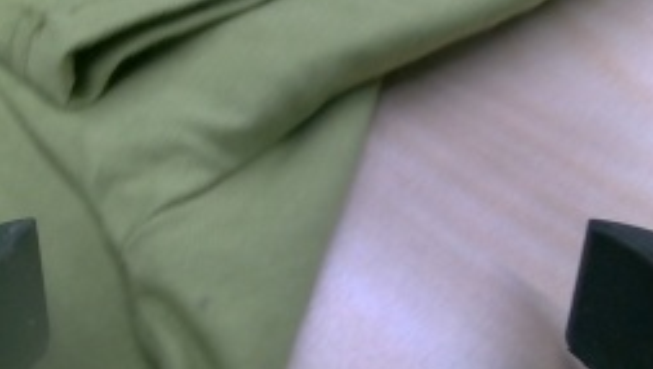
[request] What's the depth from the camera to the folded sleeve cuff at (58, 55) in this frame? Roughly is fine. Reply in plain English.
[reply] The depth at the folded sleeve cuff at (58, 55) is 12 centimetres.
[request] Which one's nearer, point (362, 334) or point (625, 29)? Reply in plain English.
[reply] Between point (362, 334) and point (625, 29), the lens is nearest to point (362, 334).
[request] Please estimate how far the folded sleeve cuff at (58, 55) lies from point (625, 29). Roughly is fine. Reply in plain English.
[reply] The Euclidean distance from the folded sleeve cuff at (58, 55) to point (625, 29) measures 14 centimetres.
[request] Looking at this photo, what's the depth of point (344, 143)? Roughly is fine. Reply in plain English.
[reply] Measured from the camera, point (344, 143) is 12 centimetres away.
